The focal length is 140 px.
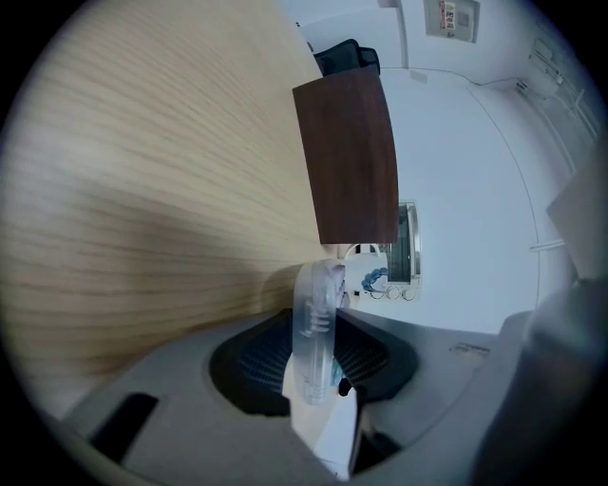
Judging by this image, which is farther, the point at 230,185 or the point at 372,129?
the point at 372,129

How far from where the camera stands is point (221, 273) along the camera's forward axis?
7.0 centimetres

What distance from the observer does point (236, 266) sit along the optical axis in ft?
0.26

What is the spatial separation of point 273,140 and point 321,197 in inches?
3.53

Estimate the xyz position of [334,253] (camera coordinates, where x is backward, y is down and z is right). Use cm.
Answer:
(-27.8, 2.5, 5.8)

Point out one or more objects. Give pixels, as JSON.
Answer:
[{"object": "calculator", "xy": [315, 327]}]

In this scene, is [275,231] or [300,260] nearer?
[275,231]

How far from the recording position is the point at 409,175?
72.1cm

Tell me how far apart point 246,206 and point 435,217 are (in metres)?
0.97

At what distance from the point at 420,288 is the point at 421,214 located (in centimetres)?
45.0

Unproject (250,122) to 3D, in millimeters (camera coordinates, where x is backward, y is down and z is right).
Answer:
(-80, -83, -38)

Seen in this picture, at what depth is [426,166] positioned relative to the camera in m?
0.66

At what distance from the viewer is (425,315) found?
2.046 ft

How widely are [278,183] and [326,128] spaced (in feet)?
0.31

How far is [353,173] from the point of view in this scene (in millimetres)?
147

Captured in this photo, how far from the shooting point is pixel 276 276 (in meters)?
0.12

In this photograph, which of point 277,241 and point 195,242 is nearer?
point 195,242

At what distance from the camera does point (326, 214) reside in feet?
0.59
